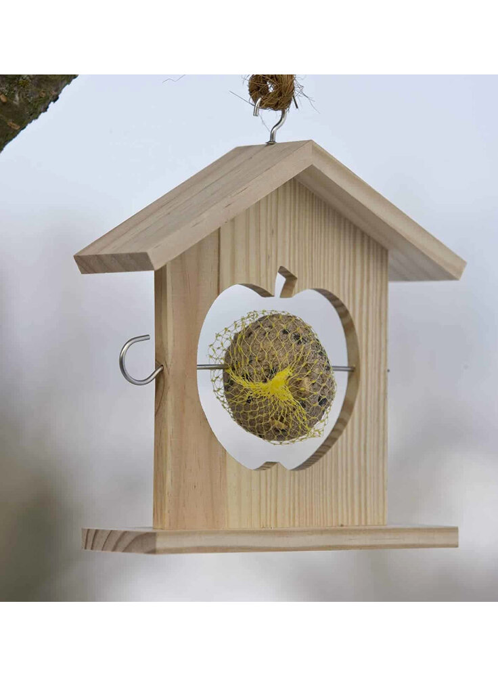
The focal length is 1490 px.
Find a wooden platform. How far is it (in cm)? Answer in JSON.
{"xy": [268, 538], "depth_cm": 73.1}
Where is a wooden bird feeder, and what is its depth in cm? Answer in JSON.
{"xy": [250, 252], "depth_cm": 76.1}
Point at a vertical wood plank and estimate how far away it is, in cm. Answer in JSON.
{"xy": [178, 404], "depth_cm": 73.1}
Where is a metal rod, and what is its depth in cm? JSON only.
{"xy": [225, 367], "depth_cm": 75.8}
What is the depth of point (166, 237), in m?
0.69
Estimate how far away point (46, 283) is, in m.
1.05
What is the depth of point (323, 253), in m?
0.79
